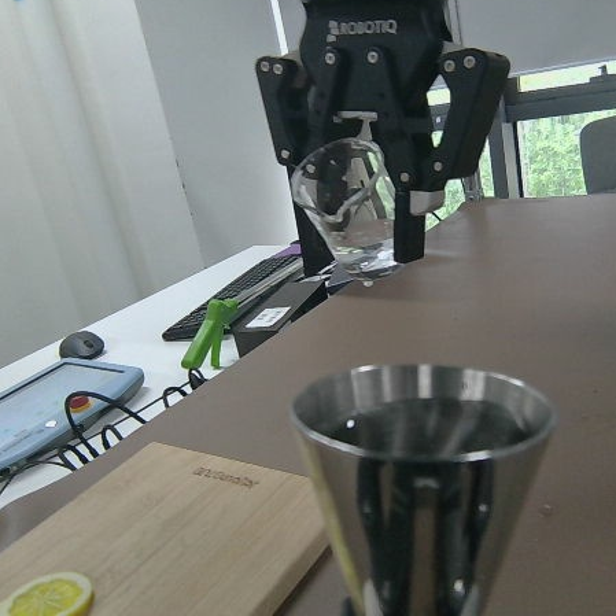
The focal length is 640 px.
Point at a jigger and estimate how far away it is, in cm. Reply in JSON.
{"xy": [454, 427], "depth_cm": 12.9}
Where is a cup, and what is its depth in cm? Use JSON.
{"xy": [342, 187], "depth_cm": 36.3}
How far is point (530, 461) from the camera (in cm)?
10.0
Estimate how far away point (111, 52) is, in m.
2.279
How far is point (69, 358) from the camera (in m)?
1.133
